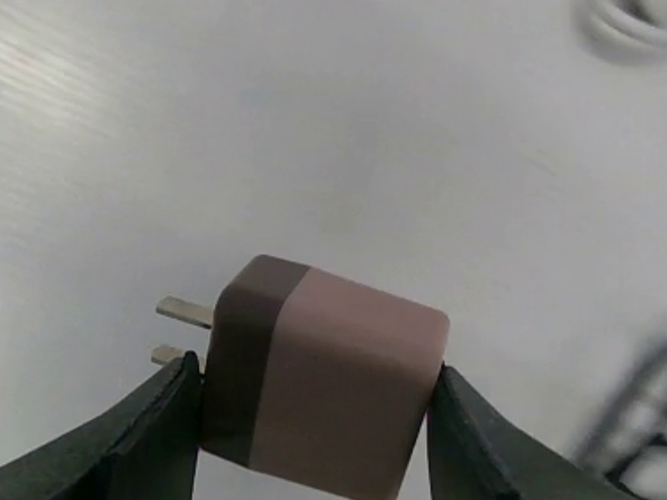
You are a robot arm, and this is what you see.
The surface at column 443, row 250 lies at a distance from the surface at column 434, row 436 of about 22.8 centimetres.
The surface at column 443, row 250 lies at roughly 34.6 centimetres from the camera.
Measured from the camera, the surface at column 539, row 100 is 35.5 centimetres away.
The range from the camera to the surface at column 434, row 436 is 12.3 centimetres.
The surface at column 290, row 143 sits 31.5 centimetres from the camera.
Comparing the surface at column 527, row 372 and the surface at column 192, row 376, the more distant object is the surface at column 527, row 372.
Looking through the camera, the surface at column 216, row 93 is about 30.1 centimetres away.
